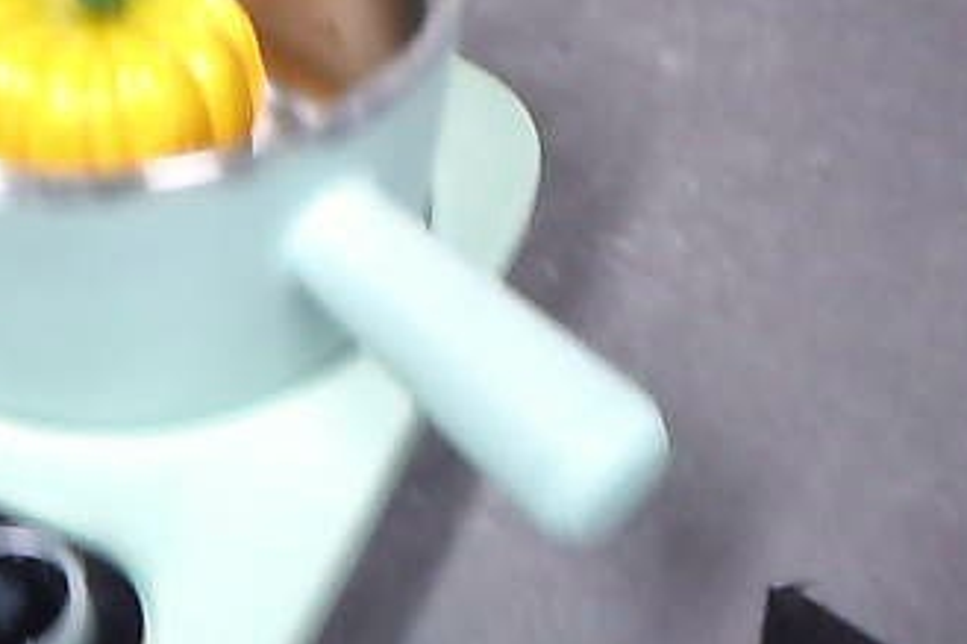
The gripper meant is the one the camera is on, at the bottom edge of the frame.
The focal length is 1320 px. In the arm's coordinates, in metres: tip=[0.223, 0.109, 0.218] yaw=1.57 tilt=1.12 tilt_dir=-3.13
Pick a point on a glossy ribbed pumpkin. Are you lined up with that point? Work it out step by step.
Glossy ribbed pumpkin: pixel (98, 54)
Spot straight below the gripper: below the picture
Gap right in the picture ≈ -0.066 m
Gap up in the picture ≈ 0.197 m
Picture right, in the arm's axes = (cos(yaw), sin(yaw)) = (cos(1.57), sin(1.57)) = (0.001, 1.000)
Picture up, in the arm's axes = (-sin(yaw), cos(yaw)) = (-1.000, 0.001)
Move = gap right · picture right + gap up · picture up = -0.066 · (0.001, 1.000) + 0.197 · (-1.000, 0.001) = (-0.197, -0.066) m
New position = tip + move = (0.223, 0.109) + (-0.197, -0.066) = (0.026, 0.043) m
Distance to move = √((-0.197)² + (-0.066)²) = 0.208 m
Lined up (within 0.02 m)? 0.208 ≥ 0.02, so no
